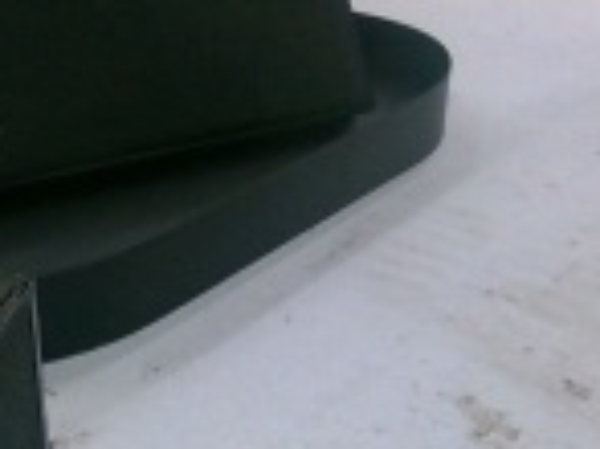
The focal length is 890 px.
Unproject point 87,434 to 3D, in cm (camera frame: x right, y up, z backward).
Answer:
(-5.8, -5.7, -23.4)

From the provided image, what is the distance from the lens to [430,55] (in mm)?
421

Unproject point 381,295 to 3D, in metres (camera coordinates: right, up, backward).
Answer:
(0.026, -0.024, -0.291)

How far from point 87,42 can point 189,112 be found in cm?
4.8

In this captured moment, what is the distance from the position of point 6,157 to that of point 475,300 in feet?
0.593

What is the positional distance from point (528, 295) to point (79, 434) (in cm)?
15.0

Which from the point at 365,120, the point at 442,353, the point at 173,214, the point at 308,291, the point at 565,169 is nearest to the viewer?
the point at 442,353

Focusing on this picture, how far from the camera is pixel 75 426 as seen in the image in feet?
0.774

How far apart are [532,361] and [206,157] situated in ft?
0.579

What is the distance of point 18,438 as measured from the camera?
0.092 meters

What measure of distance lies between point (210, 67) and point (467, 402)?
7.46 inches

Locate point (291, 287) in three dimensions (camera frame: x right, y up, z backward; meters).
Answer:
(-0.003, -0.022, -0.296)

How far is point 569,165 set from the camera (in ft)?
1.241

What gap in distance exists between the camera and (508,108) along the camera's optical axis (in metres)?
0.432

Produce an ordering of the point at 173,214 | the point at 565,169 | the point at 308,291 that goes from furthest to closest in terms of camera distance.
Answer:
the point at 565,169
the point at 173,214
the point at 308,291

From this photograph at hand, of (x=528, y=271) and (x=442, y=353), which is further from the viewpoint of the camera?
(x=528, y=271)

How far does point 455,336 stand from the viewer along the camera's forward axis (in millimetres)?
272

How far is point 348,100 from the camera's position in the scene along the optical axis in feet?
1.315

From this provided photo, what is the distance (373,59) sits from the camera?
0.454 meters

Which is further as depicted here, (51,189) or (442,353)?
(51,189)

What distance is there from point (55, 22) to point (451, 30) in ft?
0.873

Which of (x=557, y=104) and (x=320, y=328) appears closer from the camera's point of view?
(x=320, y=328)

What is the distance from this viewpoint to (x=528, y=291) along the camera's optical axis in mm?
294
